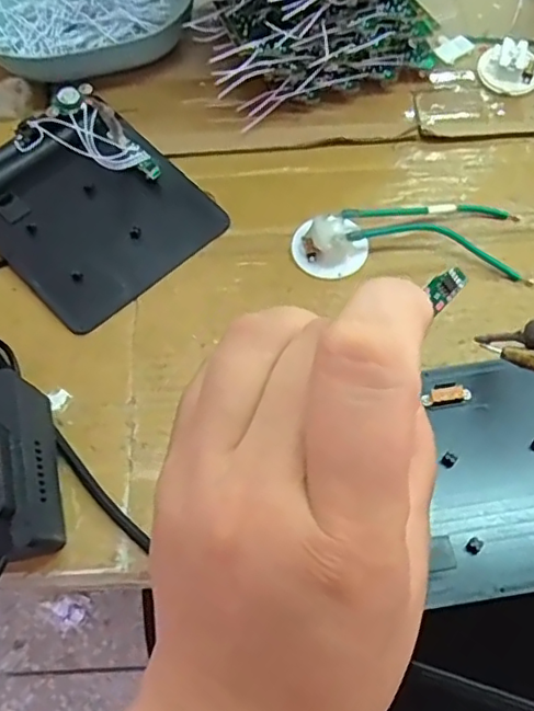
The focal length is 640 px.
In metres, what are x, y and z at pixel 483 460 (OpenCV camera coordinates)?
(0.103, 0.051, 0.301)

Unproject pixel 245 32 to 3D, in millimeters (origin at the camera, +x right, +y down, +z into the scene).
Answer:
(-13, -186, 377)

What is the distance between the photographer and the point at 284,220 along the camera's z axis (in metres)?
0.376

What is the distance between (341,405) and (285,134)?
32.0 cm

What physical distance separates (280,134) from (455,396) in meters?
0.199

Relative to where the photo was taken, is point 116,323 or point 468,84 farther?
point 468,84

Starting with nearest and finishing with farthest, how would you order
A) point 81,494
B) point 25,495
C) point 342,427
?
point 342,427 → point 25,495 → point 81,494

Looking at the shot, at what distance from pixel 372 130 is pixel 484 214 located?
8.9cm

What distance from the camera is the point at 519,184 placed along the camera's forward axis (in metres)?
0.385

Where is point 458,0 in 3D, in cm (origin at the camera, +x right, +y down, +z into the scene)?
(13.2, -24.4, 45.2)

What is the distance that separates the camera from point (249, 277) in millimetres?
359

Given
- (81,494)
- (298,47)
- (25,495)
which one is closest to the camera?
(25,495)

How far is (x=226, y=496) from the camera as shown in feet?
0.420

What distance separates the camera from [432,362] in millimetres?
332

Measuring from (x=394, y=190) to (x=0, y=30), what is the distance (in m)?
0.273

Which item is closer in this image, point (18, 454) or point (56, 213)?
point (18, 454)

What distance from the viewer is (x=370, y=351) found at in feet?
0.380

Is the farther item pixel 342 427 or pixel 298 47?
pixel 298 47

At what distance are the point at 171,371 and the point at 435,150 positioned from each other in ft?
0.712

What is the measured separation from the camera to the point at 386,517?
4.83 inches

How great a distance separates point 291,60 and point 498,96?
0.137 meters

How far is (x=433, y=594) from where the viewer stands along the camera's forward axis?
0.271m

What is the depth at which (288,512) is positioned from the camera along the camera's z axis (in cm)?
12.2
